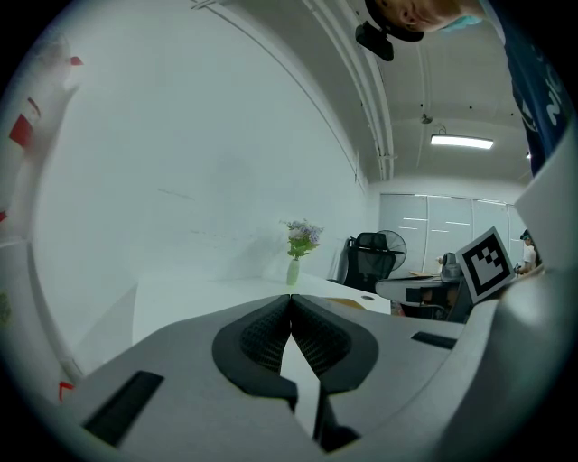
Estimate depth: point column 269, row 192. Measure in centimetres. 69.6 centimetres.
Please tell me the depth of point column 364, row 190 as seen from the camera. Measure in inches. 107.9 inches.
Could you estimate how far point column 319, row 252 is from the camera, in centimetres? Roughly 122.7 centimetres from the viewpoint.
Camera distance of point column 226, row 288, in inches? Depth: 18.7 inches.
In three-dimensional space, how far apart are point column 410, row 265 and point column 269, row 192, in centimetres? approx 347.2 centimetres
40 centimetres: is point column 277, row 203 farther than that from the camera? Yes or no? yes
